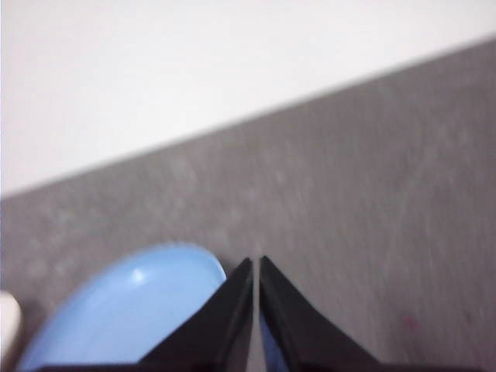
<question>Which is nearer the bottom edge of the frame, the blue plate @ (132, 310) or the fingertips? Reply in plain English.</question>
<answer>The blue plate @ (132, 310) is nearer the bottom of the frame than the fingertips.</answer>
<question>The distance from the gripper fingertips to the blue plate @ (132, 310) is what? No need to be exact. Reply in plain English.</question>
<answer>The Euclidean distance from the gripper fingertips to the blue plate @ (132, 310) is 11 inches.</answer>
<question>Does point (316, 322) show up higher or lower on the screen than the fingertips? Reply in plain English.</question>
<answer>In the photo, point (316, 322) appears lower than the fingertips.</answer>
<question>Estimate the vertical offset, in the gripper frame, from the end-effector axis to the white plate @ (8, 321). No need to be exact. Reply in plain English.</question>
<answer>For the arm to point straight at the white plate @ (8, 321), its up/down shift in the end effector's frame is 9 inches down.</answer>
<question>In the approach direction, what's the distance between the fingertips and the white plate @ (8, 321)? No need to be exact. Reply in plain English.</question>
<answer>Projected onto the approach axis, the distance from the fingertips to the white plate @ (8, 321) comes to 8 inches.</answer>
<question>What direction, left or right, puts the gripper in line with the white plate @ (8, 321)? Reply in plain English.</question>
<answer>The lateral correction needed for the white plate @ (8, 321) is to the left.</answer>
